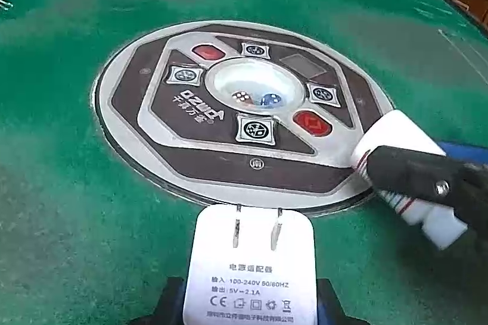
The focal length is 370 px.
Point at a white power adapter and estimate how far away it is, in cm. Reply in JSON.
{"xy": [250, 293], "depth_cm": 10.3}
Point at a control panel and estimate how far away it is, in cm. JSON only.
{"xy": [246, 115], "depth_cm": 20.2}
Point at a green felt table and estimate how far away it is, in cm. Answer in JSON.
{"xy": [15, 227], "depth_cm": 13.3}
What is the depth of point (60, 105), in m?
0.184
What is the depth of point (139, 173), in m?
0.163
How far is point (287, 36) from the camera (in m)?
0.278
